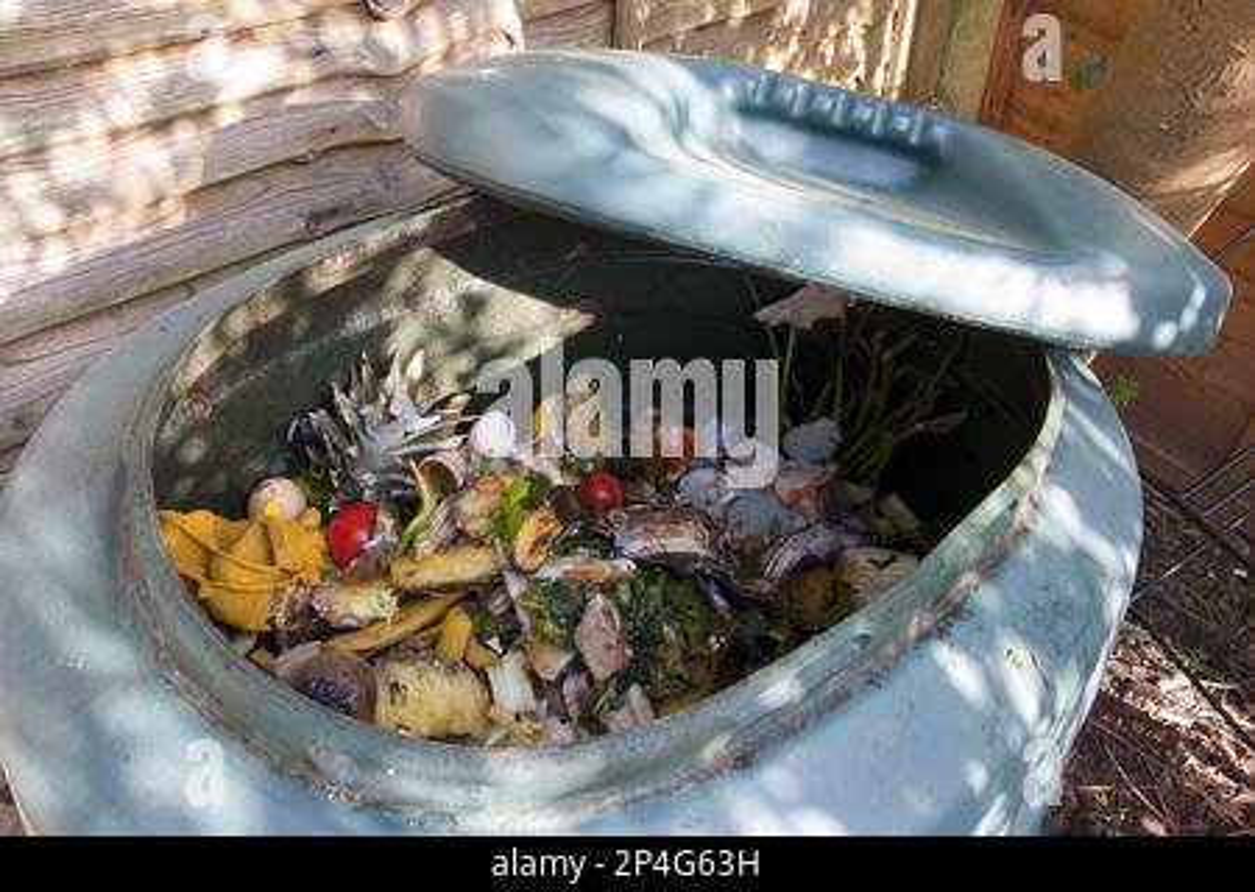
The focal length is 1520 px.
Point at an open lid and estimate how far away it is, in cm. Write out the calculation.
Pixel: (821, 190)
Opposite edges: (408, 90), (1228, 296)
Apparent size = sqrt((1228 - 408)^2 + (296 - 90)^2) = 845 px
True size ≈ 53.0 cm
Depth = focal length * true size / apparent size = 1520 * 53.0 / 845 = 95.3 cm
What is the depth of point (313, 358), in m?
1.15
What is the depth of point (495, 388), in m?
1.29
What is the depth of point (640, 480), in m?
1.30
